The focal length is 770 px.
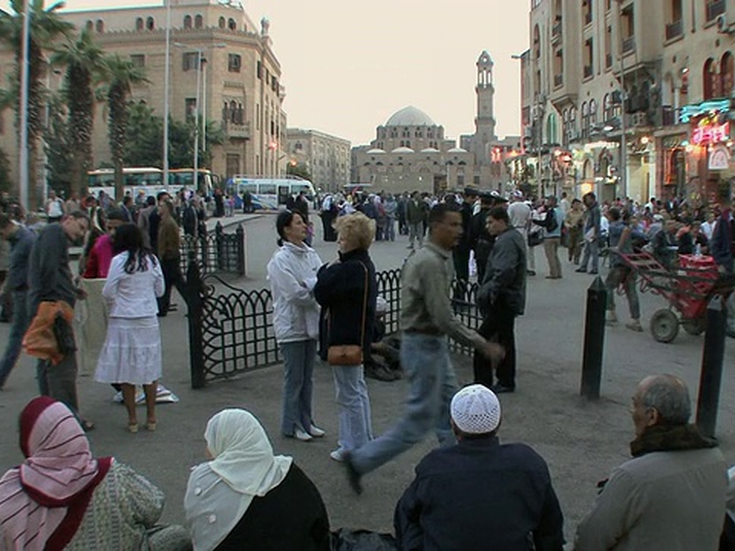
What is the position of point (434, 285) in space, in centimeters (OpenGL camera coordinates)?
(44, -7, -508)

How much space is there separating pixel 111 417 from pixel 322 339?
2124 mm

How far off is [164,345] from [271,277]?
4.67m

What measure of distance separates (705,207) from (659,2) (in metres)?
14.4

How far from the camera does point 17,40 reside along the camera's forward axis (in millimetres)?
33185

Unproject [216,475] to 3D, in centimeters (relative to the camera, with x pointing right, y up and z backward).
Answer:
(-62, -82, -317)

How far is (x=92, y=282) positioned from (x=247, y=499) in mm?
5312

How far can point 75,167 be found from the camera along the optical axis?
38.2m

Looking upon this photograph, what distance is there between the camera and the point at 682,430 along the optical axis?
304cm

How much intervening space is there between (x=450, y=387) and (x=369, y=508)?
3.26 ft

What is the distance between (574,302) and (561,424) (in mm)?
7174

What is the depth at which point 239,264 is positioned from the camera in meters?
16.5

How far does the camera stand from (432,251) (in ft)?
17.1

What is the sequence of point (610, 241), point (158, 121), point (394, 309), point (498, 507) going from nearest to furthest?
point (498, 507) → point (394, 309) → point (610, 241) → point (158, 121)

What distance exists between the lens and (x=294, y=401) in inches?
242

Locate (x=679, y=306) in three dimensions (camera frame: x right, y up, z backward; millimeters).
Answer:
(4251, -429, -10299)

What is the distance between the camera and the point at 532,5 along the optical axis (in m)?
51.2

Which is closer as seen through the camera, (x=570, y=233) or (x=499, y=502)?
(x=499, y=502)

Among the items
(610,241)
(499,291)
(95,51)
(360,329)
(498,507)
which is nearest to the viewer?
(498,507)

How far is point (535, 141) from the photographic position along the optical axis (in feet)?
181

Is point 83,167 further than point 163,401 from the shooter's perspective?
Yes

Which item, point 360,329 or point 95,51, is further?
point 95,51

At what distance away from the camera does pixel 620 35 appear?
34525mm
